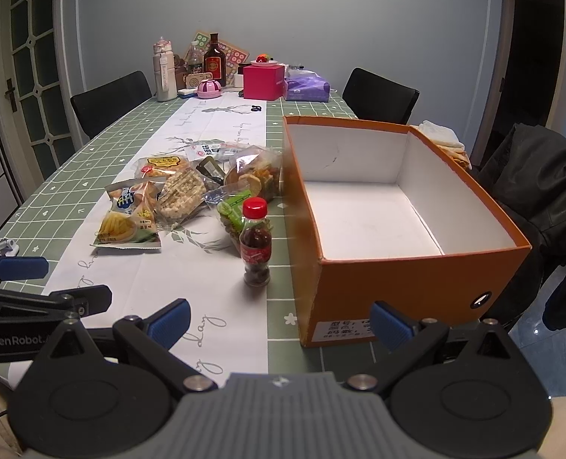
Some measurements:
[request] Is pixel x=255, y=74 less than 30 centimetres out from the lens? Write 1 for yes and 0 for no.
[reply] 0
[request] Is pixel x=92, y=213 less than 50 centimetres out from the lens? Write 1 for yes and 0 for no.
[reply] 1
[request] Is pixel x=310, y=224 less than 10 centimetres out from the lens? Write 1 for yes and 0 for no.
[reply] 0
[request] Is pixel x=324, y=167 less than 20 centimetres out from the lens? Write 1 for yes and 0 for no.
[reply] 0
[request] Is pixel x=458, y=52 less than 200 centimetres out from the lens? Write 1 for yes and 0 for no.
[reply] 1
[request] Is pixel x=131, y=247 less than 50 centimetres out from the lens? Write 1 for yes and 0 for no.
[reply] 1
